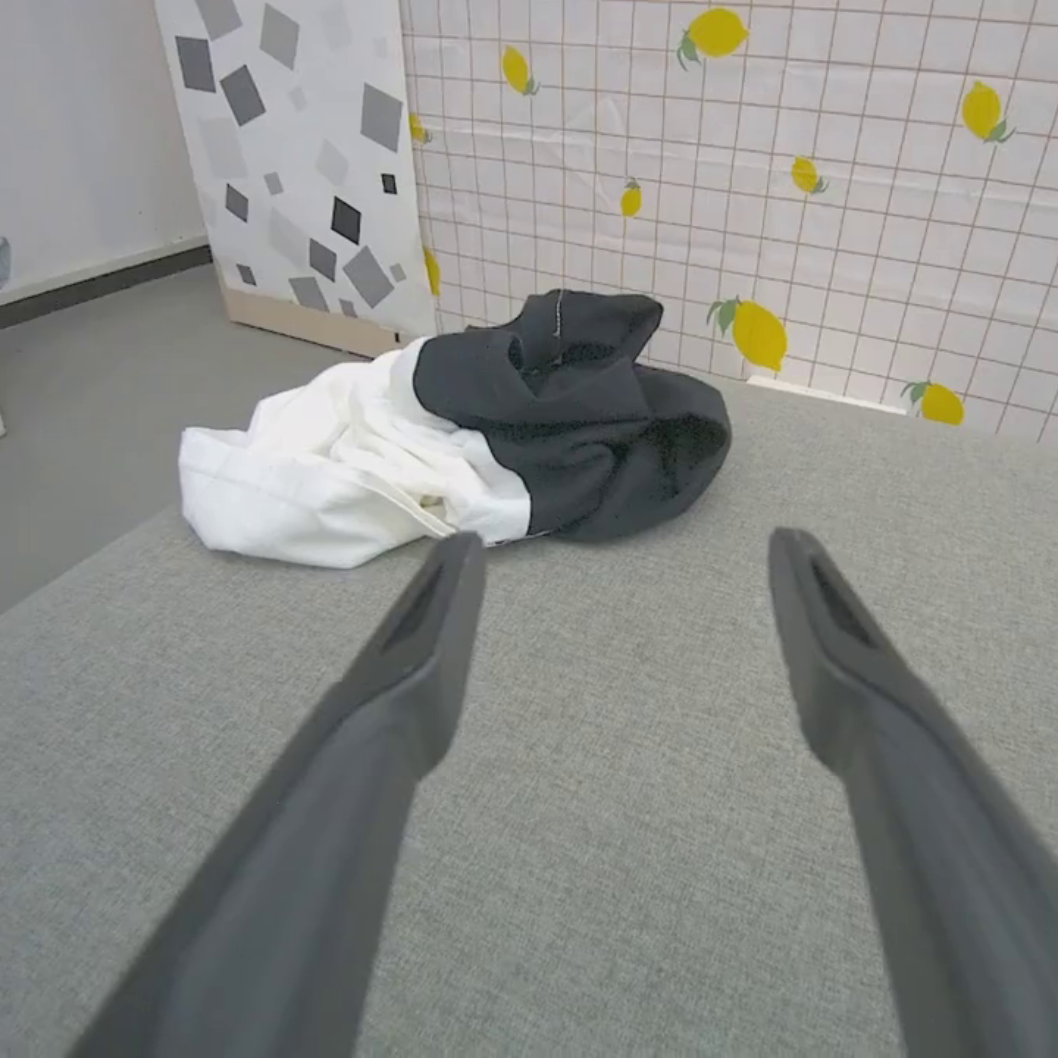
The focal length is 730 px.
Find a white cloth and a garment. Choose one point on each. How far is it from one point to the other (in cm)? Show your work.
White cloth: at (348, 475), depth ≈ 32.5 cm
Garment: at (506, 435), depth ≈ 34.5 cm
Difference across the image ≈ 7.0 cm
Depth difference = 34.5 - 32.5 = 2.0 cm
Distance = √(difference across the image² + depth difference²) = √(7.0² + 2.0²) = 7.3 cm
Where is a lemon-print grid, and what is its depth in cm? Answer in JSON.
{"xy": [925, 269], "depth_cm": 85.0}
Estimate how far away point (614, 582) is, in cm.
32.5
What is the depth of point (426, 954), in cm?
19.9
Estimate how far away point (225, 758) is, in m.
0.251
